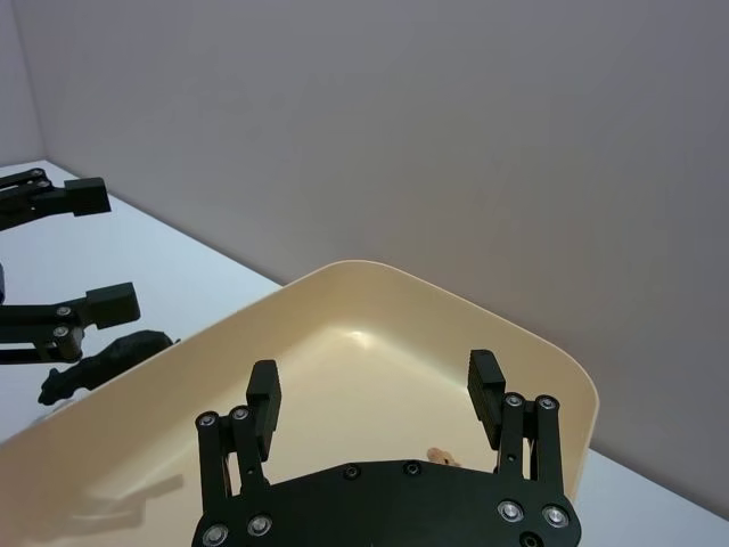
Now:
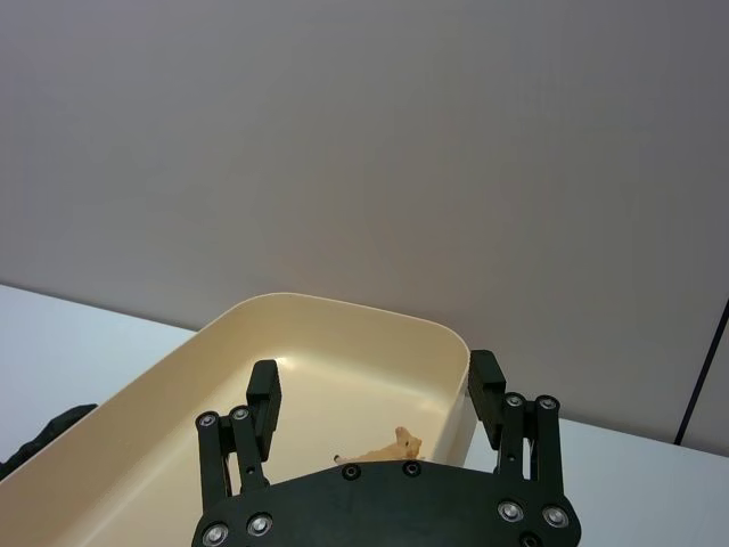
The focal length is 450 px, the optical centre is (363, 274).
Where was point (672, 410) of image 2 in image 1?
out of view
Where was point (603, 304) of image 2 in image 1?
out of view
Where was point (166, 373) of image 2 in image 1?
[247, 322]
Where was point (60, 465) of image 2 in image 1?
[126, 399]
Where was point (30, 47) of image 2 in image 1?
out of view
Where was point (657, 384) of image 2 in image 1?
out of view
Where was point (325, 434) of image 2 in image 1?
[399, 432]
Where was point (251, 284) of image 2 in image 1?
[343, 245]
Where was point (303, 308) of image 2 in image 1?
[399, 287]
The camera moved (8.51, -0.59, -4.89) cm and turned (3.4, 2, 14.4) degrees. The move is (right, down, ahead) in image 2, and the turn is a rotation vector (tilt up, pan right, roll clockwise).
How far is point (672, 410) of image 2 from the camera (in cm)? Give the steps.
In image 1: out of view, so can't triangulate
Depth ≈ 35.1 cm
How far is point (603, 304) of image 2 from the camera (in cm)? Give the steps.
In image 1: out of view, so can't triangulate
Depth ≈ 33.1 cm
